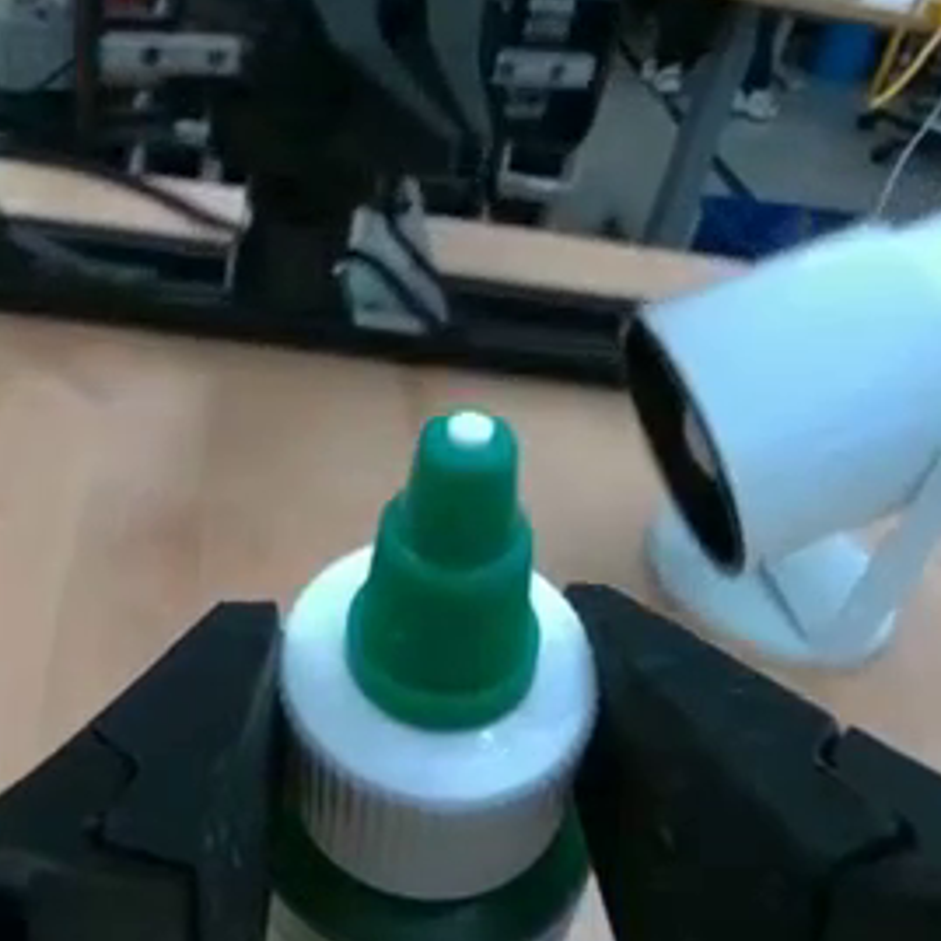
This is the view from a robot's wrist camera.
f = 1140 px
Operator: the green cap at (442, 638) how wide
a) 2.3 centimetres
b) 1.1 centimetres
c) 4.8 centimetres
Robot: b)
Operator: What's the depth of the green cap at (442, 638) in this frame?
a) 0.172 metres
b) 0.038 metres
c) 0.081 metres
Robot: c)
